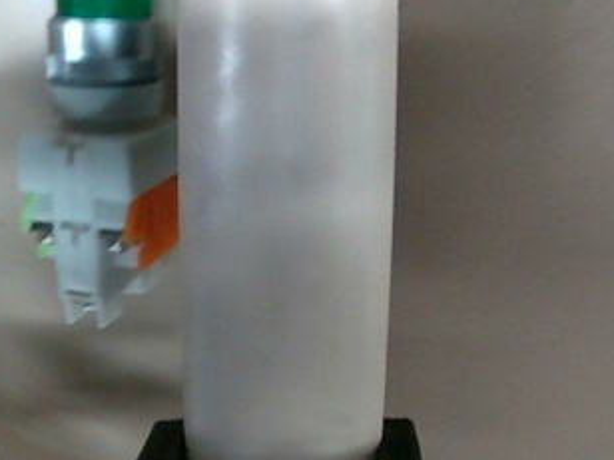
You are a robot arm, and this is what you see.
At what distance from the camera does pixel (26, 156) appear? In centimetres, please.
about 19.7 cm

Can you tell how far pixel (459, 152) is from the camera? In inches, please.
about 7.3 in

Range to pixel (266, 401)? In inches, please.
about 5.1 in

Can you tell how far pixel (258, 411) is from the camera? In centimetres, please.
about 13.0 cm

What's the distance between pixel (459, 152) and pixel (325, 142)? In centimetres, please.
about 7.5 cm

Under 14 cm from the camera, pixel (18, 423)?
nope

